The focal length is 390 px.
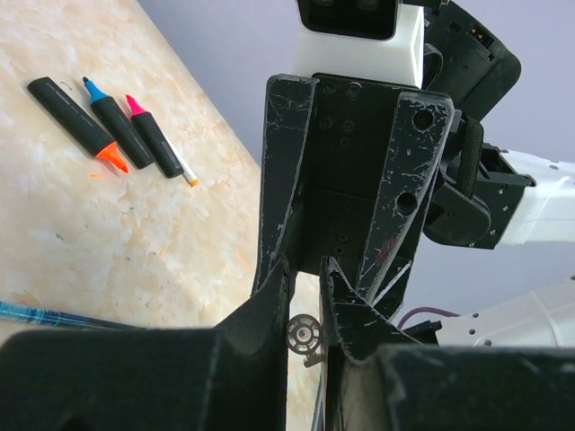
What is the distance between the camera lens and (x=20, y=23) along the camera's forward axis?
0.358 metres

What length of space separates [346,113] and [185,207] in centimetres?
29.2

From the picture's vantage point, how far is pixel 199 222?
433 millimetres

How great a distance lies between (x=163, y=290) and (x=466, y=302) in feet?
2.009

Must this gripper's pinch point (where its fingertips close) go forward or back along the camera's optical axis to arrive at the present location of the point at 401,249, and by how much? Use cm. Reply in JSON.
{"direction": "forward", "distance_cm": 2.2}

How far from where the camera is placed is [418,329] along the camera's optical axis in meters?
0.438

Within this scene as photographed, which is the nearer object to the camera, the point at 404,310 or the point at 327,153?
the point at 327,153

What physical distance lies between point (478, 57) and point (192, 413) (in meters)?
0.232

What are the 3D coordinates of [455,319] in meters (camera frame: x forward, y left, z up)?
(0.416, -0.184, -0.114)

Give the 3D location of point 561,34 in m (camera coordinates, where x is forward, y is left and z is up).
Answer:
(0.524, -0.387, 0.256)

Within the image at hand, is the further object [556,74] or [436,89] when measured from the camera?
[556,74]

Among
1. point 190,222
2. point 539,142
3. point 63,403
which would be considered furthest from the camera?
point 539,142

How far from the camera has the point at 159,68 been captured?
526mm

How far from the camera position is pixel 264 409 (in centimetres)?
6.4

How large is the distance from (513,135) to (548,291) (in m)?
0.307

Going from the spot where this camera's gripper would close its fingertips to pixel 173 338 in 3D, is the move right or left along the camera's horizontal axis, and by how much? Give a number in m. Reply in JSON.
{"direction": "left", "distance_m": 0.019}

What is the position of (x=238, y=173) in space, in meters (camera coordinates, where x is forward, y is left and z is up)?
(0.563, 0.070, 0.060)

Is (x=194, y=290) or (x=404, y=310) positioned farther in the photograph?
(x=404, y=310)

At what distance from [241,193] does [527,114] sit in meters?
0.449

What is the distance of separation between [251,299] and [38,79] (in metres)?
0.329

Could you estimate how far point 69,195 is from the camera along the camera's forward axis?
0.310 m

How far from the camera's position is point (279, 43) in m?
0.615

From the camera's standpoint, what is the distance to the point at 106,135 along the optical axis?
0.354 m

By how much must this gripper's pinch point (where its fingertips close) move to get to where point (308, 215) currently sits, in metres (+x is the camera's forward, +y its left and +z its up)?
(0.040, -0.003, 0.020)

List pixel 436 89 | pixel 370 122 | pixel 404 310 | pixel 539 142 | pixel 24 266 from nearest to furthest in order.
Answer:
pixel 370 122 < pixel 436 89 < pixel 24 266 < pixel 539 142 < pixel 404 310

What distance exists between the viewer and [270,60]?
62.7 centimetres

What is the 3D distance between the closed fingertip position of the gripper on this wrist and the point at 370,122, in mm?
67
